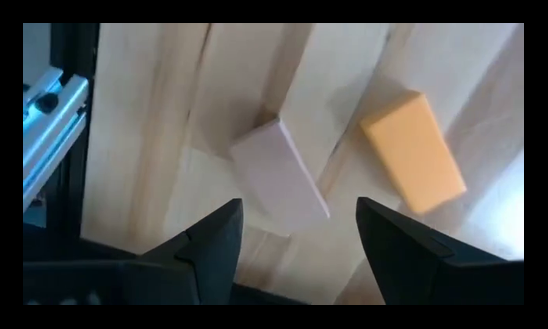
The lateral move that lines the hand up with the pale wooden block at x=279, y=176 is 1.0 cm to the left.
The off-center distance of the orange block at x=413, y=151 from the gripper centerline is 6.0 cm to the right.
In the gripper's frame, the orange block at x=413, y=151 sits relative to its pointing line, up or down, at 1.6 cm up.
